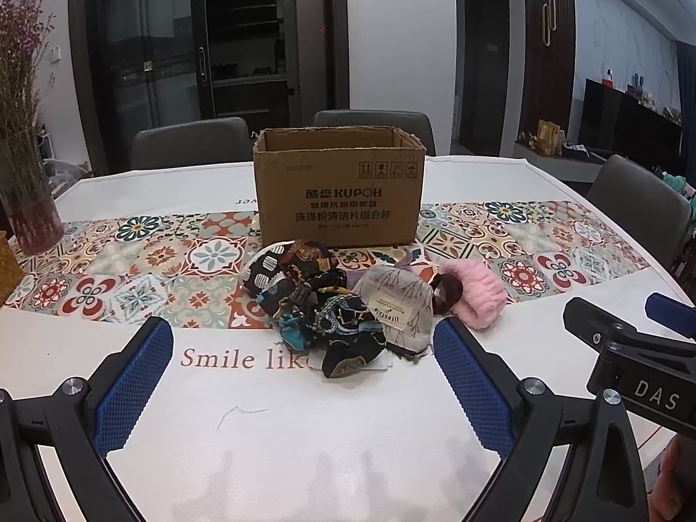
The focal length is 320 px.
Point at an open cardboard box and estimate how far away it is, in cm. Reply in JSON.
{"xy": [340, 186], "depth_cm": 42.4}
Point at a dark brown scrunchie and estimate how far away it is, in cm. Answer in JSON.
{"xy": [447, 289], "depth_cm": 33.0}
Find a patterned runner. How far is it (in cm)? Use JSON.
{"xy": [149, 260], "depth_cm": 47.0}
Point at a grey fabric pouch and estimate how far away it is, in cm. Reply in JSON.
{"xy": [397, 304], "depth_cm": 32.3}
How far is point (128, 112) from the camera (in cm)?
163.9
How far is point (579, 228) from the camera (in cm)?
48.7
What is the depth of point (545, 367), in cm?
25.6
